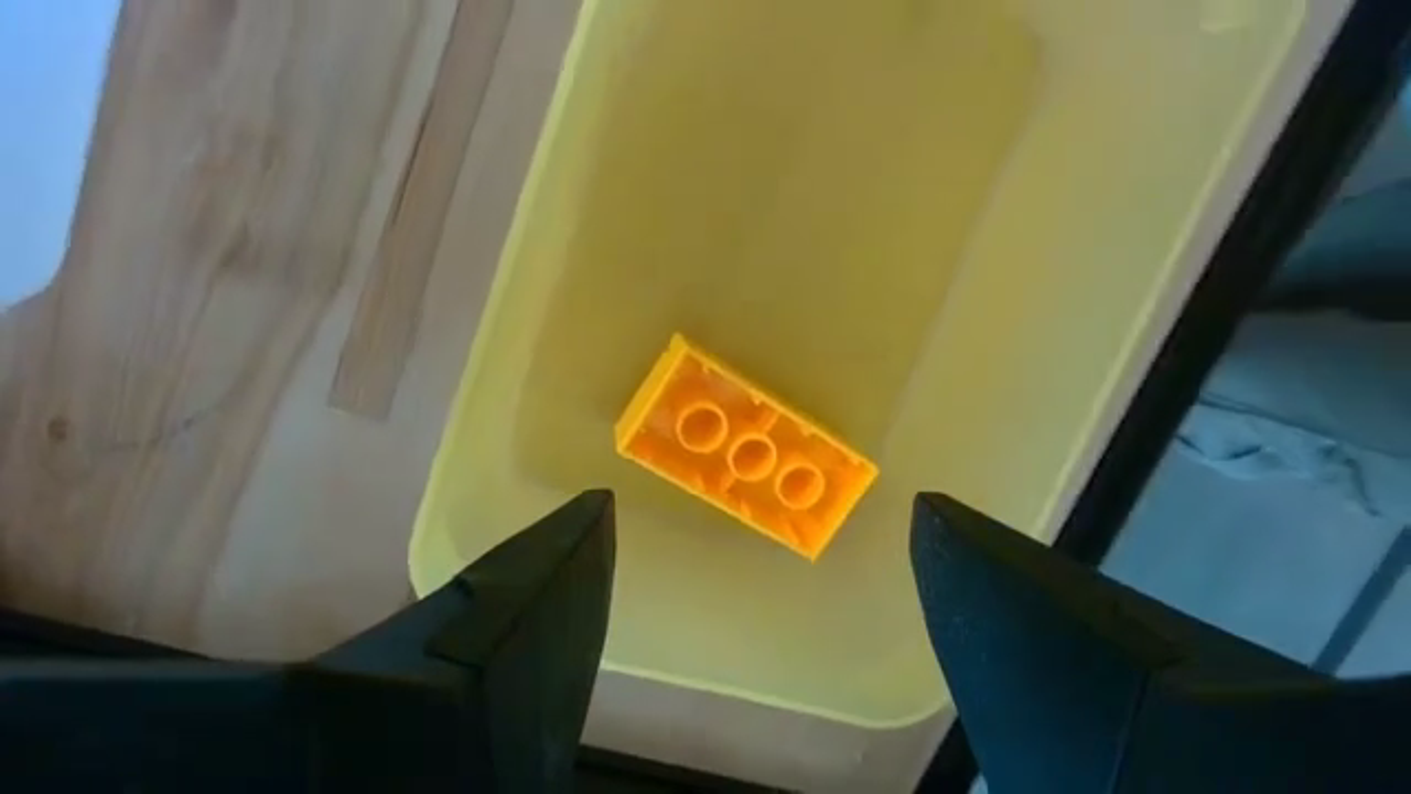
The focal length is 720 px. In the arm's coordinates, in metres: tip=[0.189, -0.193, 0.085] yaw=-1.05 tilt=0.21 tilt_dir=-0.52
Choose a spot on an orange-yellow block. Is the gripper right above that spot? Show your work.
Orange-yellow block: at (708, 431)
Going straight down, the gripper lands at: (694, 406)
Offset right in the picture ≈ 0.004 m
Offset up in the picture ≈ -0.007 m
Picture right, in the arm's axes = (cos(yaw), sin(yaw)) = (cos(-1.05), sin(-1.05)) = (0.498, -0.867)
Picture up, in the arm's axes = (-sin(yaw), cos(yaw)) = (0.867, 0.498)
Move = offset right × picture right + offset up × picture up = 0.004 × (0.498, -0.867) + (-0.007) × (0.867, 0.498) = (-0.004, -0.007) m
Goal = tip + move = (0.189, -0.193) + (-0.004, -0.007) = (0.185, -0.200) m
Distance to move = √((-0.004)² + (-0.007)²) = 0.008 m
Lined up (within 0.02 m)? 0.008 < 0.02, so yes
